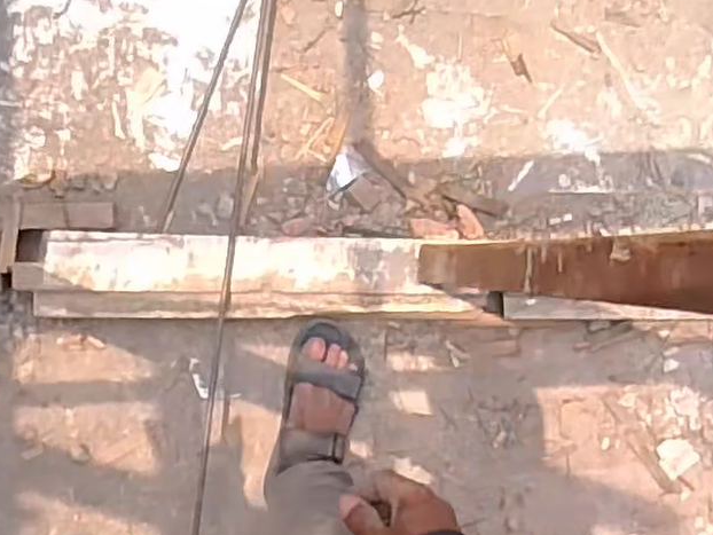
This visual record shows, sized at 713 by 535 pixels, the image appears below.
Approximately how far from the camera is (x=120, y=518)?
1093mm

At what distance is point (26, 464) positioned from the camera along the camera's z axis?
107.0 cm

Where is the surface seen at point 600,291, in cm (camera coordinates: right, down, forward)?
(18.2, 1.8, 58.5)

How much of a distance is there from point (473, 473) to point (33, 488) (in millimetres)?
629

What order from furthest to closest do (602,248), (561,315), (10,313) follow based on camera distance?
(561,315) → (10,313) → (602,248)

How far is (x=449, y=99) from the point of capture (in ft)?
3.81

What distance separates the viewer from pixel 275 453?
1.10m

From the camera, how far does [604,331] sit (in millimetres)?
1202

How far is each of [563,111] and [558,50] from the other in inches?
3.72

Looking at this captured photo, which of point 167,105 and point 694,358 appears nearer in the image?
point 167,105

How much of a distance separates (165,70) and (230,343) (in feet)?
1.32

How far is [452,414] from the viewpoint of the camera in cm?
117.4

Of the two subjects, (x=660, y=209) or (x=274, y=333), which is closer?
(x=274, y=333)

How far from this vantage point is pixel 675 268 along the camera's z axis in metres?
0.51

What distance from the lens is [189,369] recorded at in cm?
110.2

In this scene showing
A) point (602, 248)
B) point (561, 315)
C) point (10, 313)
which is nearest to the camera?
point (602, 248)

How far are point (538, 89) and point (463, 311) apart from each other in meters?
0.36

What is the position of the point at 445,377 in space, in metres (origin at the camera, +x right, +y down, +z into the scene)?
(0.132, 0.163, 1.168)

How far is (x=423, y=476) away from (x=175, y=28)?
0.75 m

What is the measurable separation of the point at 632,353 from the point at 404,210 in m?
0.42

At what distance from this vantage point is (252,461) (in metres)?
1.12

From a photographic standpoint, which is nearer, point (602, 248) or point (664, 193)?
point (602, 248)

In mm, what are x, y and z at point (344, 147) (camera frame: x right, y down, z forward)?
(-18, -178, 1133)
